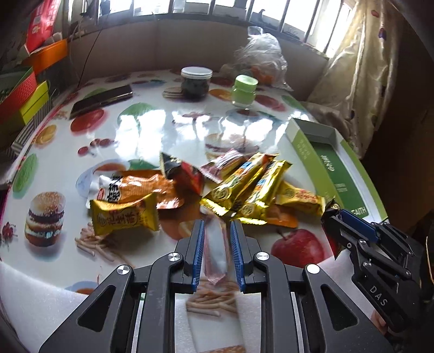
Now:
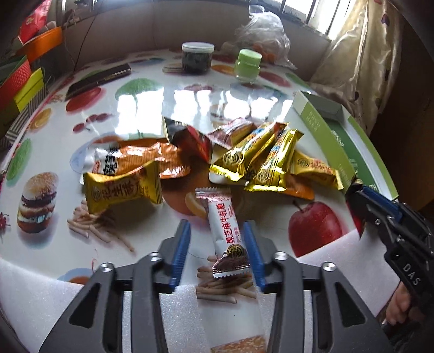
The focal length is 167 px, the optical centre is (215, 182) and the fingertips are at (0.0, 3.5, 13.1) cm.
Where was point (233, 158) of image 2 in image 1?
[220, 193]
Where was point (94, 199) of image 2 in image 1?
[99, 223]
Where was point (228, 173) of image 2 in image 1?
[216, 208]
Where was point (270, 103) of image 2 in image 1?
[264, 130]
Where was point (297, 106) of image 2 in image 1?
[290, 133]
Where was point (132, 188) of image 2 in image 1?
[133, 217]
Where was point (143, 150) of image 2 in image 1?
[143, 181]
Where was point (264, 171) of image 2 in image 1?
[248, 205]
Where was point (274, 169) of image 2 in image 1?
[257, 203]
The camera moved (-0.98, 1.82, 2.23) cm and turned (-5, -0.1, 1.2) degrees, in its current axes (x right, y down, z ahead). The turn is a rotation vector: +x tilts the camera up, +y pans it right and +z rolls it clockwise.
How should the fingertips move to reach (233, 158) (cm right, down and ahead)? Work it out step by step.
In image 1: (220, 193)
Lens distortion: small
Without the rotation = (220, 193) rotated by (5, 0.1, -1.2) degrees = (220, 178)
Parallax in y = 178 − 158 = 20 px
Pixels from centre = 178 − 182 = -4 px
Depth = (focal length × move down − pixels from centre × move ahead) ÷ parallax = (167 × 1.82 − (-4) × 2.23) ÷ 20 = (303.94 − (-8.92)) ÷ 20 = 312.86 ÷ 20 = 15.6 cm
Right of the camera = (x − centre x) × depth ÷ focal length = (233 − 215) × 15.6 ÷ 167 = 1.7 cm
Down from the camera = (y − centre y) × depth ÷ focal length = (158 − 182) × 15.6 ÷ 167 = -2.2 cm
Offset = (right, down, depth) − fingertips = (1.7, -2.2, 15.6) − (0.0, 3.5, 13.1) = (1.7, -5.7, 2.5) cm
Is that point where the fingertips would close? no
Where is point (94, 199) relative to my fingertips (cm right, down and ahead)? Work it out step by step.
In image 1: (99, 223)
Lens distortion: too large to triangulate
Depth ≈ 12.2 cm
Right of the camera ≈ -11.0 cm
Down from the camera ≈ 1.5 cm
Offset = (right, down, depth) − fingertips = (-11.0, 1.5, 12.2) − (0.0, 3.5, 13.1) = (-11.0, -2.0, -0.9) cm
Is that point where the fingertips would close? no
